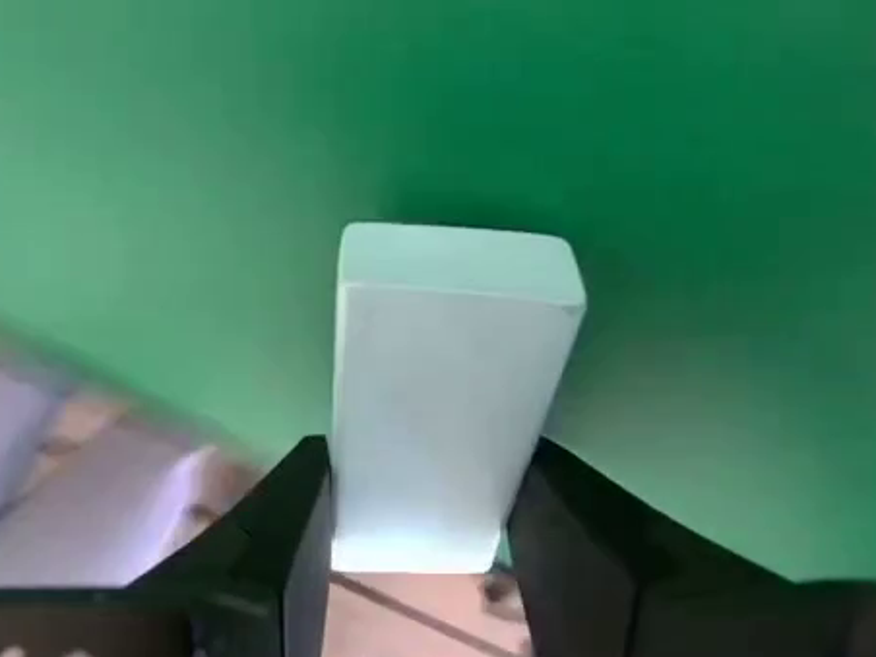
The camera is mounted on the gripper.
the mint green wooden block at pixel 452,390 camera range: 9 cm
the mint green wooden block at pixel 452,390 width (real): 3 cm
